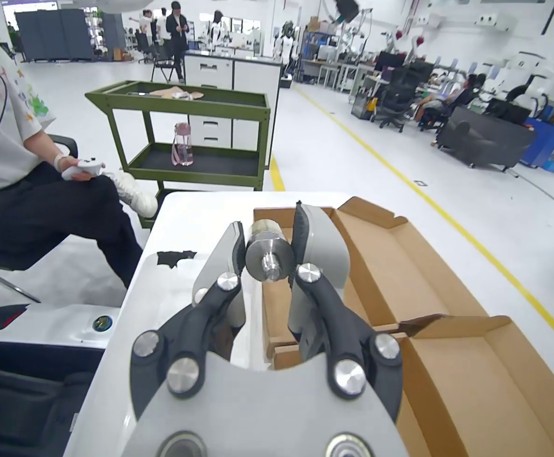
[request] Depth reading at the spot at pixel x=350, y=223 in m? Leave out the unit.
[reply] 0.54
[request] Estimate how far the spot at pixel x=464, y=45 lies from the spot at pixel x=268, y=193 in the physical scene. (Unit: m) Leave out the unit.
[reply] 6.59
[request] Give the 3D distance separating the spot at pixel x=350, y=223 and the spot at pixel x=319, y=16. (Unit: m) Leave out the unit.
[reply] 5.84
[request] Camera-to-spot at pixel x=455, y=48 range in m? Leave out the unit.
[reply] 4.36
[request] Depth reading at the spot at pixel x=284, y=347 in m? Leave out the unit.
[reply] 0.31
[request] Which of the spot at pixel x=268, y=193 and the spot at pixel x=82, y=154 is at the front, depth-wise?
[reply] spot at pixel x=268, y=193
